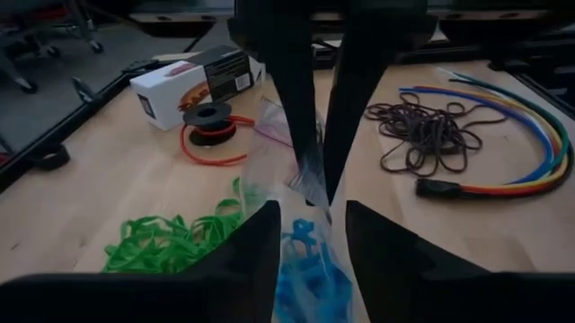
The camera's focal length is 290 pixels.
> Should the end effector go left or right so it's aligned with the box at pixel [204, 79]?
Left, judging by the image.
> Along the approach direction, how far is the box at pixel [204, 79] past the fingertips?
37.4 cm from the fingertips.
